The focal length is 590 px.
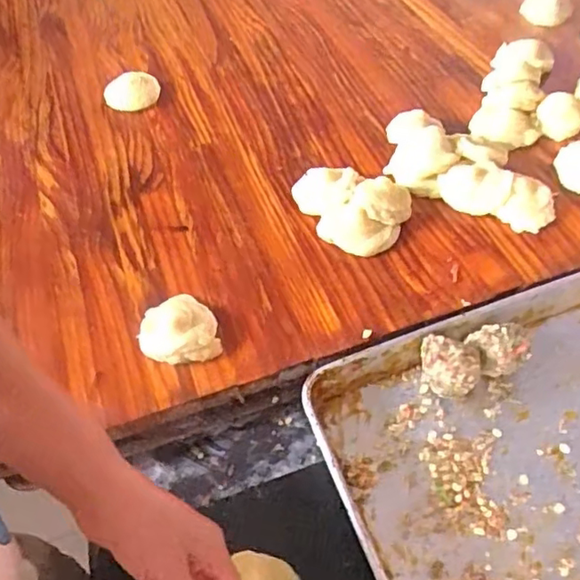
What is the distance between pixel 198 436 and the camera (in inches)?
24.51

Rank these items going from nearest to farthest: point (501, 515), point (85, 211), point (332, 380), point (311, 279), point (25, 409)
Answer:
point (25, 409) < point (501, 515) < point (332, 380) < point (311, 279) < point (85, 211)

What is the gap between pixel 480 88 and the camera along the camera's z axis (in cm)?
88.5

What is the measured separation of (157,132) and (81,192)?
14.9cm

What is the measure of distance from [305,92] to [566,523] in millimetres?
682

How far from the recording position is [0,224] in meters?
0.787

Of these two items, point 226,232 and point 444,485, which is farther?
point 226,232

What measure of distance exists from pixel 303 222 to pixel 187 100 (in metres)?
0.322

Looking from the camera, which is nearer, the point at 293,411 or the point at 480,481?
the point at 480,481

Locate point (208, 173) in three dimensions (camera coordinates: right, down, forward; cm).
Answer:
(-11.2, -16.0, 81.5)

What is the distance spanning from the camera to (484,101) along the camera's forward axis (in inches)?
33.65

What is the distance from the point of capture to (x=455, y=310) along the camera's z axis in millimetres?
643

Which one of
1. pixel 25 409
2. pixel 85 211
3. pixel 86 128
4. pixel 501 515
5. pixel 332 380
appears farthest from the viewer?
pixel 86 128

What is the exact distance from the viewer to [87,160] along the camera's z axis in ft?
2.765

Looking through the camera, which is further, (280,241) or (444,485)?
(280,241)

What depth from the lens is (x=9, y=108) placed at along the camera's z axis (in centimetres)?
95.7

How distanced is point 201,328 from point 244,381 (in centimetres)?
7.2

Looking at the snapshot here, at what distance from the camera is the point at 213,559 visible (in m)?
0.380

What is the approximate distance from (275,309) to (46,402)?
0.328 metres

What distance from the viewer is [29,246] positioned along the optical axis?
0.758 meters

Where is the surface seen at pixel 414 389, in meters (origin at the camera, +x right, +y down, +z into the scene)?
(0.133, 0.106, 0.629)

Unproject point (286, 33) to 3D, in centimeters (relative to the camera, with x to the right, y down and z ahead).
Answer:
(-0.5, -44.8, 103.0)

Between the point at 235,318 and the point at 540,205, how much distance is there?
0.394 m
